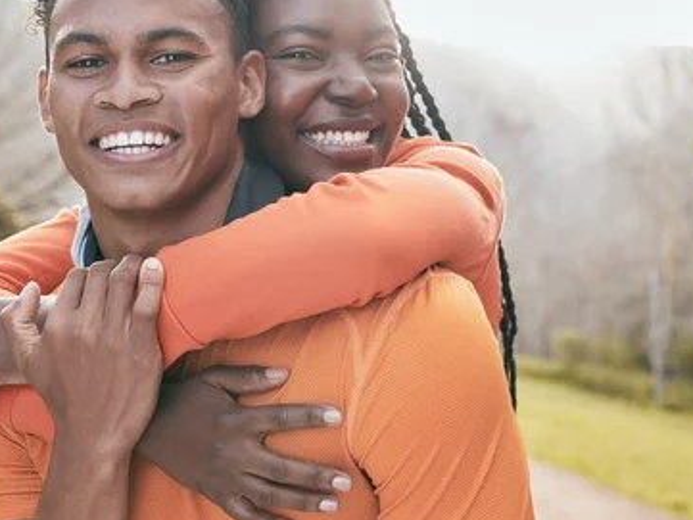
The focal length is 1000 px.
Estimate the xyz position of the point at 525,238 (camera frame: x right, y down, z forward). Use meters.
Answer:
(7.35, -0.87, 40.80)

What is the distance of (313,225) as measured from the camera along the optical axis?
1.54 meters

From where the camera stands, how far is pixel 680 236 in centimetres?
3196

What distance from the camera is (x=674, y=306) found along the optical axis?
113 ft

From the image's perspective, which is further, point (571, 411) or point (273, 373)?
point (571, 411)

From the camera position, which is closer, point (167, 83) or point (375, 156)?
point (167, 83)

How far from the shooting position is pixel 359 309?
4.92 feet

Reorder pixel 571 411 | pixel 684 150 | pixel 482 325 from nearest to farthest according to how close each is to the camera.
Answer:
1. pixel 482 325
2. pixel 571 411
3. pixel 684 150

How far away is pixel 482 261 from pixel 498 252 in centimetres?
57

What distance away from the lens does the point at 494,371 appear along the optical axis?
1.38 m

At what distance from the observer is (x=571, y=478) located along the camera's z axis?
12790 mm

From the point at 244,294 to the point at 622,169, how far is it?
33926 mm

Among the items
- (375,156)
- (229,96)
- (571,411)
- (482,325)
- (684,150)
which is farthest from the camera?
(684,150)

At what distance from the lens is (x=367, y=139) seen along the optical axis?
220 centimetres

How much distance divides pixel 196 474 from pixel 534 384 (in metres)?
29.8

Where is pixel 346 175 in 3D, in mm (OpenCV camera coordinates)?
(0, -147, 1735)

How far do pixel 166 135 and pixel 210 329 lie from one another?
355 mm

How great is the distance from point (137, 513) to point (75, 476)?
139 millimetres

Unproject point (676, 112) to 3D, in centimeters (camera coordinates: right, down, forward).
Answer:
(1193, -534, 3536)

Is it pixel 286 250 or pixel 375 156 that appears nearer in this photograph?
pixel 286 250

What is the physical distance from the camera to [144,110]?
64.8 inches

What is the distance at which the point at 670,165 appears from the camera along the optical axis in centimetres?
3209

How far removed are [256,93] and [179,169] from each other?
9.5 inches
